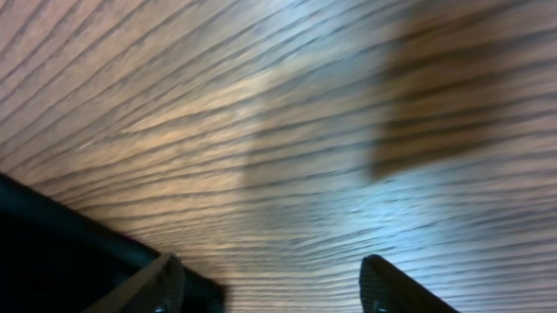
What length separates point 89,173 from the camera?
16.1 centimetres

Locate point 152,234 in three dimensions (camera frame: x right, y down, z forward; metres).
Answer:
(-0.070, 0.044, 0.168)

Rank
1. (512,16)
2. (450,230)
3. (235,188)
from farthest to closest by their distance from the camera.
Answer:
(235,188), (450,230), (512,16)

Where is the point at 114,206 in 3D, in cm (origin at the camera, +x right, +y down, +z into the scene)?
(-9.1, 2.8, 16.7)

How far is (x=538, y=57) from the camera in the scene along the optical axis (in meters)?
0.087

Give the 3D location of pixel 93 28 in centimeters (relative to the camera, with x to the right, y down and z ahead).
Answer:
(-7.7, -5.3, 12.4)

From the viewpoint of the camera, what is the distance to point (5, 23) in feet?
0.445

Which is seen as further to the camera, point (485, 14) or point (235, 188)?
point (235, 188)

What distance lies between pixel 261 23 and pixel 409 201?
0.084 metres

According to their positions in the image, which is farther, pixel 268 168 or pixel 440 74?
pixel 268 168

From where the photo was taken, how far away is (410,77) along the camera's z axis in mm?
98

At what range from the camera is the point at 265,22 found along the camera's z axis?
104mm

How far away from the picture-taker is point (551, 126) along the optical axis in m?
0.093

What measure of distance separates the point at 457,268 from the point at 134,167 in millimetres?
150

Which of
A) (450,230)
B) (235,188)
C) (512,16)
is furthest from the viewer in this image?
(235,188)

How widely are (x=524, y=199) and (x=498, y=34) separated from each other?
0.055 meters

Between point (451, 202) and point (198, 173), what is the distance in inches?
4.07

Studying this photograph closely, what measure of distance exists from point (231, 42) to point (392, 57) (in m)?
0.055

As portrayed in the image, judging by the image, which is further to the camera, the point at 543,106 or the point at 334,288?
the point at 334,288

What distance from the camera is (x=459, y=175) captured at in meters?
0.107

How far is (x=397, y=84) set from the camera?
101 millimetres

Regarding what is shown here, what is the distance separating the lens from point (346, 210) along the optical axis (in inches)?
4.96
